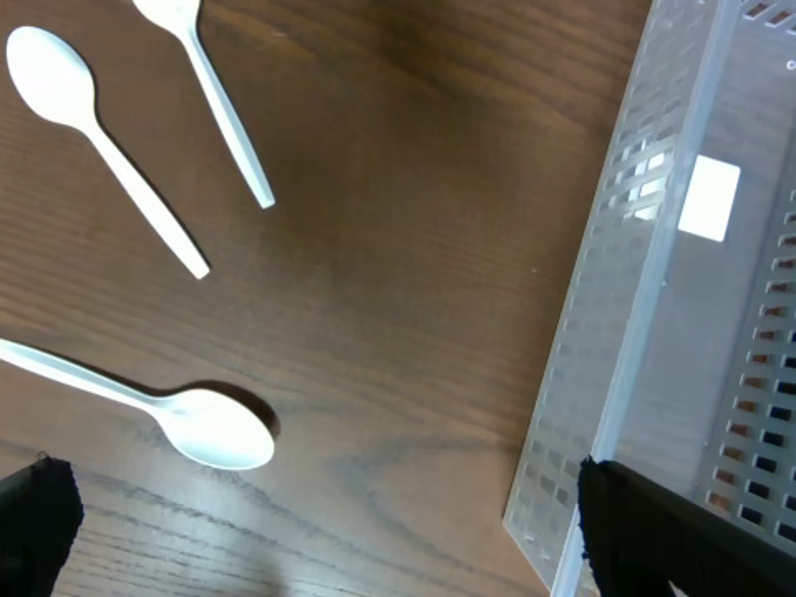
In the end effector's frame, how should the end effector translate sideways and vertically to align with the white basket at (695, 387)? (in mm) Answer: The sideways and vertical offset from the gripper's axis to the white basket at (695, 387) is 214 mm right and 108 mm down.
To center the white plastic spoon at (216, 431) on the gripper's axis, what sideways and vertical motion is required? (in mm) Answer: Move the gripper 57 mm left and 119 mm down.
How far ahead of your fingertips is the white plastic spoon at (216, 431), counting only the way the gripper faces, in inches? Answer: Close to 6.2 in.
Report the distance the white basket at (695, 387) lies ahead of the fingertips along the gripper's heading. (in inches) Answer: Something like 7.2 in.
